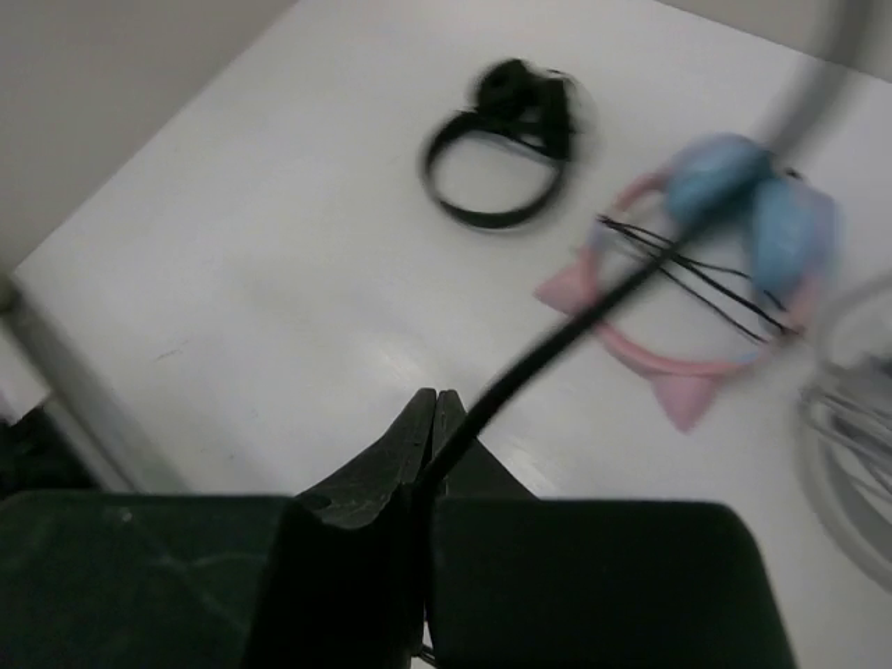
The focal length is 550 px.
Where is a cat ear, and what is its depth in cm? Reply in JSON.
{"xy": [686, 397], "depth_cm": 41.6}
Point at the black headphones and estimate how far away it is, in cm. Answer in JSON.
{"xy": [521, 105], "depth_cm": 53.0}
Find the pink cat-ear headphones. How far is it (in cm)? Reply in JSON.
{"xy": [790, 219], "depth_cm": 39.4}
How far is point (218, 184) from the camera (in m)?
0.625
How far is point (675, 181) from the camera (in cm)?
44.6
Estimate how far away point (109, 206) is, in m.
0.648
